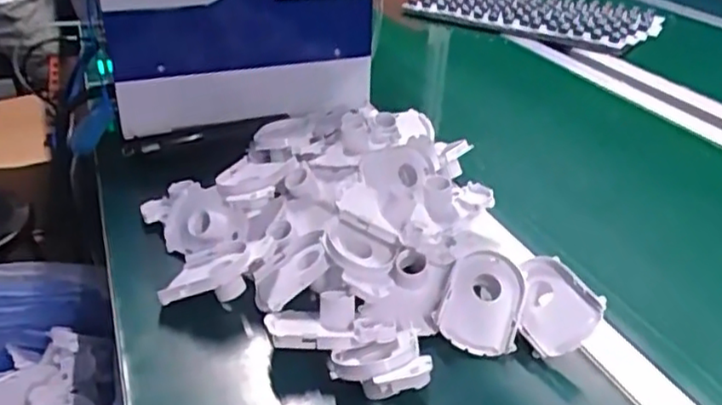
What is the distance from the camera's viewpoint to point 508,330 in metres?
0.54

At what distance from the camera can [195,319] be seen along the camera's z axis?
1.851ft

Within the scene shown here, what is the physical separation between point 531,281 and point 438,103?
1.13 m

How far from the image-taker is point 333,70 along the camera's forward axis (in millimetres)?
849

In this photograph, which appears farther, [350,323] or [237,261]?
[237,261]

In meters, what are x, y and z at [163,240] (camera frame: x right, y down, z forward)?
(-0.191, 0.037, 0.657)

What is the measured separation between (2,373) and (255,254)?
440 millimetres

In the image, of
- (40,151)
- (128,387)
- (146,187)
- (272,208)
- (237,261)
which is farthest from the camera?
(40,151)

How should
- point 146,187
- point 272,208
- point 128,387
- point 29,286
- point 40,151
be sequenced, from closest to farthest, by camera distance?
point 128,387
point 272,208
point 146,187
point 29,286
point 40,151

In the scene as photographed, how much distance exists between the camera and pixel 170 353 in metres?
0.53

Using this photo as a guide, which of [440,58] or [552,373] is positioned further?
[440,58]

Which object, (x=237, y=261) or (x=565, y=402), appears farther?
(x=237, y=261)

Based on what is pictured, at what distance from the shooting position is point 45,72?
1553mm

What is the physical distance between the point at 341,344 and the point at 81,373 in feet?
1.36

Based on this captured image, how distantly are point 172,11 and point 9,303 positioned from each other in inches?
15.18

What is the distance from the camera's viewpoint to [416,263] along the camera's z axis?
1.873 ft

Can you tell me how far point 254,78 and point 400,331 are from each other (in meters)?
0.41

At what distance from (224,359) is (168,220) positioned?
0.607 feet

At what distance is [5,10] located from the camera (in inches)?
59.06

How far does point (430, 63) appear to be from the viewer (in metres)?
1.53

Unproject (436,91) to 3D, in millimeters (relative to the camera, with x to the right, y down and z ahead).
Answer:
(181, -266, 1625)

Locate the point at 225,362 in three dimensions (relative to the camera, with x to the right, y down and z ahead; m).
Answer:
(-0.106, 0.125, 0.528)

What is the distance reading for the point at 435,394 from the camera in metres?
0.49
